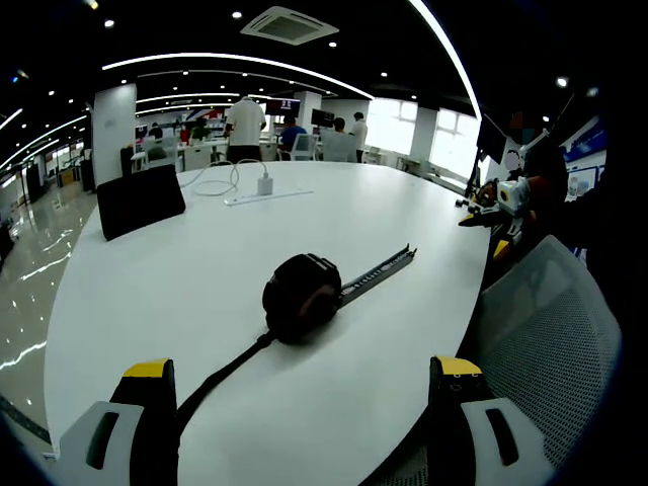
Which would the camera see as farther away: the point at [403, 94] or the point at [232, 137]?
the point at [403, 94]
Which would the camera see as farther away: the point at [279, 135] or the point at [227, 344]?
the point at [279, 135]
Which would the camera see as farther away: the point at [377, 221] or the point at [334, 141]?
the point at [334, 141]
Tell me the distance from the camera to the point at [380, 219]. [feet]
That's 2 feet.
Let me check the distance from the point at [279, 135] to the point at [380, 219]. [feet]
Somewhere around 11 feet.
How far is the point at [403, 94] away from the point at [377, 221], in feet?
The distance is about 20 feet.
